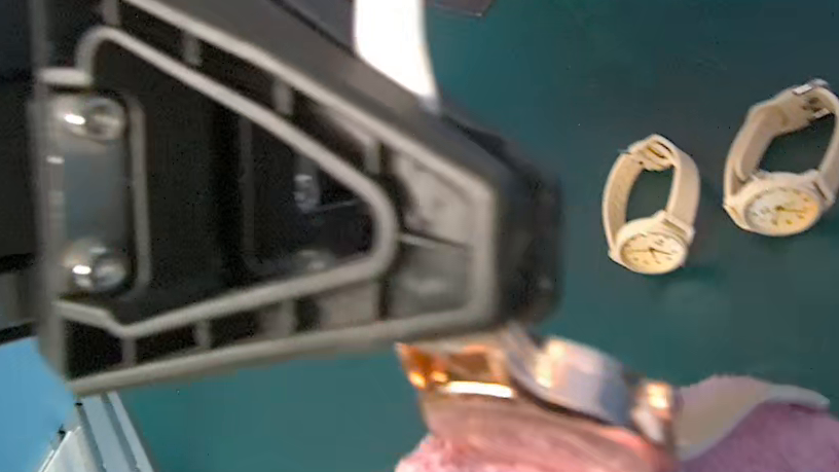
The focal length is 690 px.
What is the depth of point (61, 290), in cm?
10.6
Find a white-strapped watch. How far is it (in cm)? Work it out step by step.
Location: (645, 242)
Opposite edges: (640, 273), (659, 134)
Span in pixels = sqrt((659 - 640)**2 + (273 - 134)**2) = 140 px
True span ~ 7.2 cm
Depth = focal length * true span / span in pixels = 690 * 7.2 / 140 = 35.5 cm
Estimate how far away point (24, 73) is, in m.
0.109
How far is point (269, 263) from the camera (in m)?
0.107
